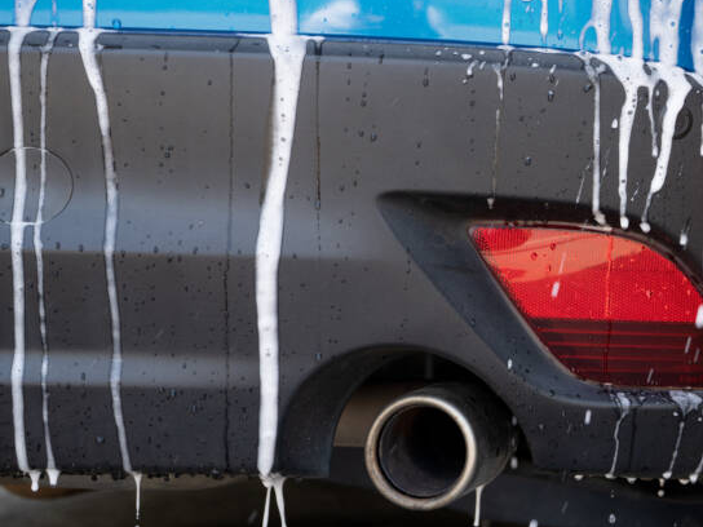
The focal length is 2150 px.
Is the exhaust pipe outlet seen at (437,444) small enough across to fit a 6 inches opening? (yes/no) yes
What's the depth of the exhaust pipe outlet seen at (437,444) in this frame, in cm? 129.8 centimetres, roughly.
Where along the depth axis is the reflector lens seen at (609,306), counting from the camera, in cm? Roughly 124.2 centimetres.
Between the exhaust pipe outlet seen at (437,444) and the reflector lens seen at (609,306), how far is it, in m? It's about 0.146 metres.
